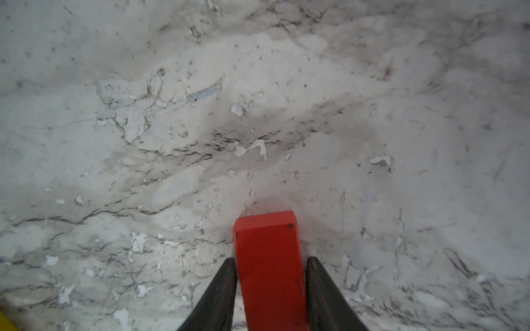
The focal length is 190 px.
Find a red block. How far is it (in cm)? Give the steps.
Pixel: (265, 235)
Endpoints: (239, 278), (303, 270)
Span in the image = √((303 - 239)² + (278 - 270)²) = 64 px
True span ≈ 2.9 cm
Distance = focal length · true span / span in the image = 190 · 2.9 / 64 = 8.6 cm
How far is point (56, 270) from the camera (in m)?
0.100
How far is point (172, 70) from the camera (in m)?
0.090
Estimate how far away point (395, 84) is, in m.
0.090
